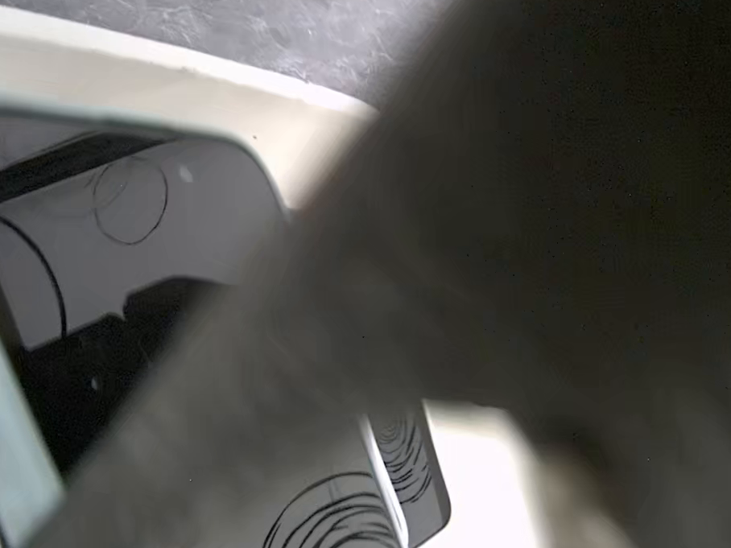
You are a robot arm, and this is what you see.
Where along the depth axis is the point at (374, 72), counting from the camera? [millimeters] 404 millimeters.
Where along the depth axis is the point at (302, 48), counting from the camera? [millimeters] 356 millimeters.
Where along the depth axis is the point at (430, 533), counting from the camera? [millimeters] 236 millimeters.
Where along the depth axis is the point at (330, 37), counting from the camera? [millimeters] 380 millimeters.
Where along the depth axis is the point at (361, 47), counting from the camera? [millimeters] 401 millimeters.
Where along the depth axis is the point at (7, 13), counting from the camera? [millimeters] 146 millimeters.
